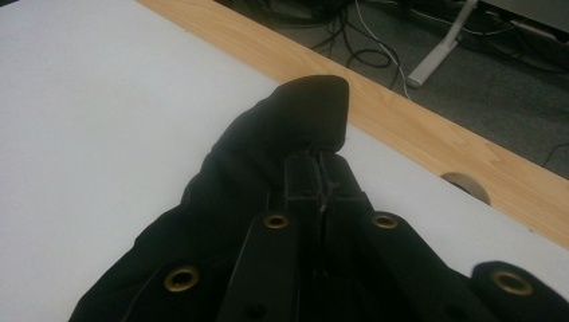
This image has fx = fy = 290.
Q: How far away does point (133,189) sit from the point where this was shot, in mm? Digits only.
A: 226
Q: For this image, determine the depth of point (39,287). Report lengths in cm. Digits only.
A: 18.4
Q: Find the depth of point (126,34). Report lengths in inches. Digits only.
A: 13.2
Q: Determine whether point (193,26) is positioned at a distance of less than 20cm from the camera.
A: No.
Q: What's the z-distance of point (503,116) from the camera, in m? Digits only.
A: 1.214
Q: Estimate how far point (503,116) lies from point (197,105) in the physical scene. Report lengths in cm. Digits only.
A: 137.7
